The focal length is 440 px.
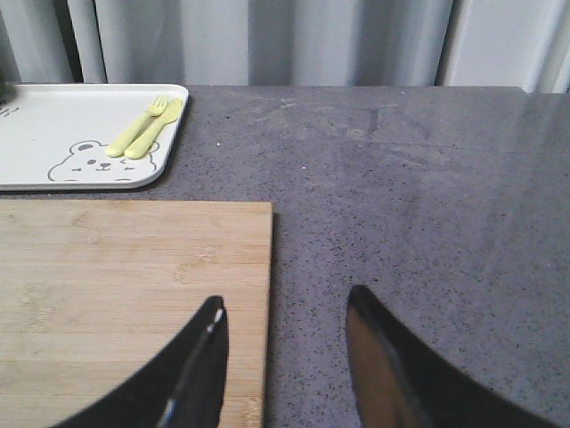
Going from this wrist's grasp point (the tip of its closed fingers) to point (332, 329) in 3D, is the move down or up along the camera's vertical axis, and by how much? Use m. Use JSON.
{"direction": "down", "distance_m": 0.060}

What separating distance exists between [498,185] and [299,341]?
0.979ft

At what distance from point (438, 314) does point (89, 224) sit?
0.305 meters

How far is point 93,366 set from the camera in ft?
0.924

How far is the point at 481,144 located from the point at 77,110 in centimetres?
53.8

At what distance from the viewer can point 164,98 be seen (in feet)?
2.077

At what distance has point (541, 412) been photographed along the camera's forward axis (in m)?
0.275

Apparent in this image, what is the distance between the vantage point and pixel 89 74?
703 millimetres

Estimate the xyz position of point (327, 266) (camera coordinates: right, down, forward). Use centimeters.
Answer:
(3.9, 5.3, 37.6)

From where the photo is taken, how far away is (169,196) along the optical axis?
0.457 meters

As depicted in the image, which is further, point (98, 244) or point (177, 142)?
point (177, 142)

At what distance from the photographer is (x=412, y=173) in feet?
1.627

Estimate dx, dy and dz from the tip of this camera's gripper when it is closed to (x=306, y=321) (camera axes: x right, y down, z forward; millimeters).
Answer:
(16, 56, 212)

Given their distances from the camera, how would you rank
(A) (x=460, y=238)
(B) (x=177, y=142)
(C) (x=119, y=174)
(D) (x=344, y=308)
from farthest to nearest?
(B) (x=177, y=142) > (C) (x=119, y=174) > (A) (x=460, y=238) > (D) (x=344, y=308)

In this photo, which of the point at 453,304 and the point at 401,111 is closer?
the point at 453,304

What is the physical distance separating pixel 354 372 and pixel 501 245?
0.351 m

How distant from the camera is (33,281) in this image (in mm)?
340

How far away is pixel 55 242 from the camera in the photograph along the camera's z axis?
374 mm

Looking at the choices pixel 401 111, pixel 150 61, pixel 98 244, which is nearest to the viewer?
pixel 98 244

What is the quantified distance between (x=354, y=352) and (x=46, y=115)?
0.621 m

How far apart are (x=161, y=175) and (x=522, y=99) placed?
1.766 feet

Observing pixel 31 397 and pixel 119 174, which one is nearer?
pixel 31 397

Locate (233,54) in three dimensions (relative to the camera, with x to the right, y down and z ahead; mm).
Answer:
(-77, -237, 702)

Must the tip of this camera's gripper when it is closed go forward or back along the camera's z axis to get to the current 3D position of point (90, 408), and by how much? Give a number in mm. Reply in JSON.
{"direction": "back", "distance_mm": 50}

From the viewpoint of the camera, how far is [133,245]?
373 mm

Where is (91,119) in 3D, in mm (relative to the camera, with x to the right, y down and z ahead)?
(-255, -113, 591)

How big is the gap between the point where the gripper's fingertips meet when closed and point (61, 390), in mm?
220
